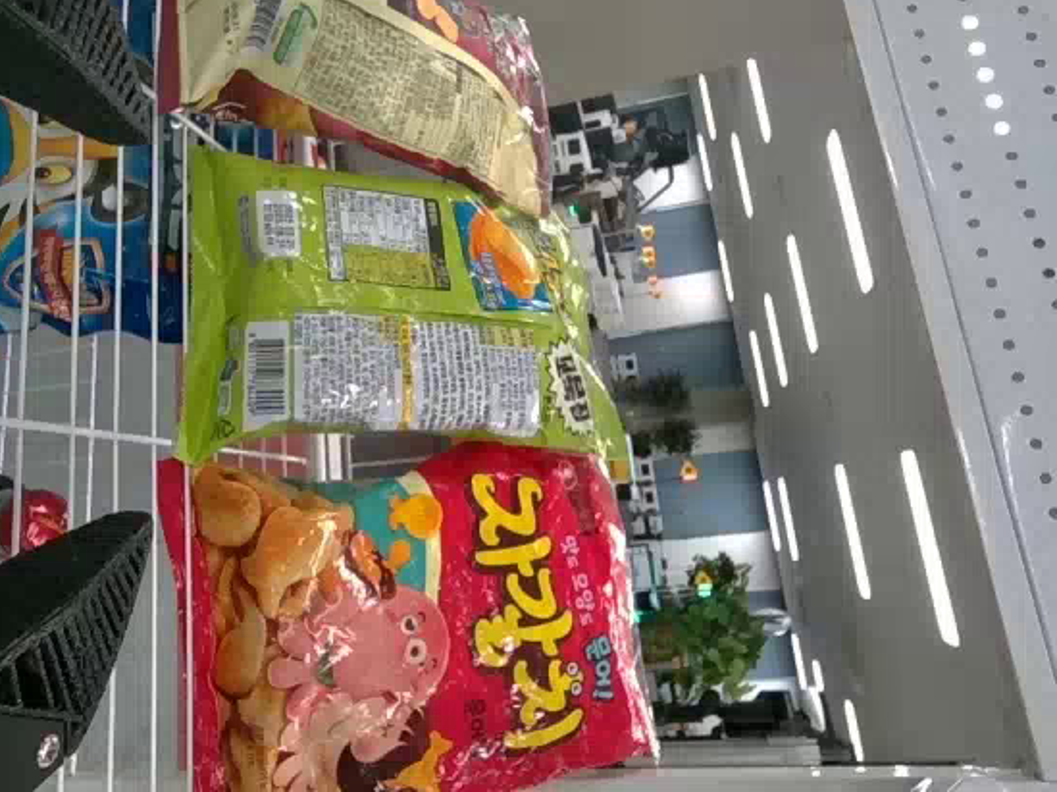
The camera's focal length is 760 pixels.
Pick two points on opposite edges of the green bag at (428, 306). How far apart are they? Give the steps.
Physical size ≈ 21.8 cm
Edge pixels: (190, 305), (585, 308)
Size in pixels = sqrt((585 - 190)^2 + (308 - 305)^2) = 395 px
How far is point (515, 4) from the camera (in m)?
2.036
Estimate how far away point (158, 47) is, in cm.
37.2
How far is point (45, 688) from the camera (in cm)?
9.3
